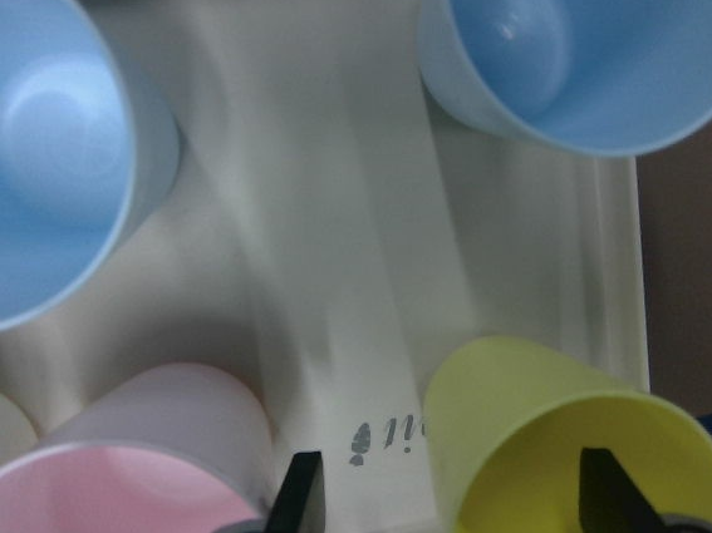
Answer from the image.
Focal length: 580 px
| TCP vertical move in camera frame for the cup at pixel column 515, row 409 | Up. |
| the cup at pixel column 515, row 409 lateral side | Right. |
